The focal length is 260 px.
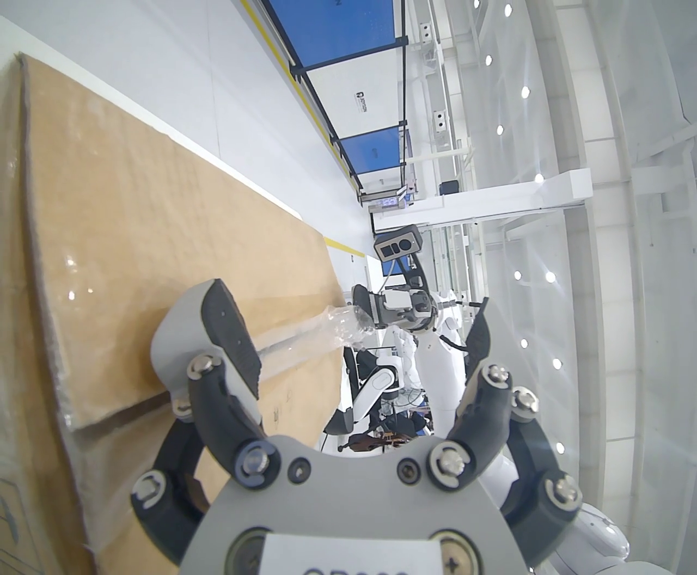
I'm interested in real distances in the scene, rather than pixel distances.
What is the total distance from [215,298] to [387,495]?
0.276 feet

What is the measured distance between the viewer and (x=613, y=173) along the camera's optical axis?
15.668 ft

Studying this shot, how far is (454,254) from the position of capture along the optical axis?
23.170 feet

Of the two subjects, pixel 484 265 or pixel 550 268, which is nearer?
pixel 550 268

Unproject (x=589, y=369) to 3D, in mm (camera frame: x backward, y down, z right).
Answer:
(-5119, 1705, 4859)

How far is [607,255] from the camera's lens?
186.13 inches

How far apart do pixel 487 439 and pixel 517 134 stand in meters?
7.75

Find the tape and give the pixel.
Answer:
(309, 335)

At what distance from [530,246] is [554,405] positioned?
3.84 meters

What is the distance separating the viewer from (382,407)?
241.2 cm

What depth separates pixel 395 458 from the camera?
0.06m

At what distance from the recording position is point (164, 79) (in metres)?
1.04

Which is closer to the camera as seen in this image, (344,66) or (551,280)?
(344,66)

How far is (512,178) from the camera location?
6.14 meters

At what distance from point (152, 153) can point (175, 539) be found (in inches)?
5.67

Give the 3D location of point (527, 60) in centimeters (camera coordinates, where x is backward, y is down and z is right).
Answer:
(-513.7, -489.6, 370.3)

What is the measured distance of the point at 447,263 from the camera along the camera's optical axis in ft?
23.46

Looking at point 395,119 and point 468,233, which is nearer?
point 395,119
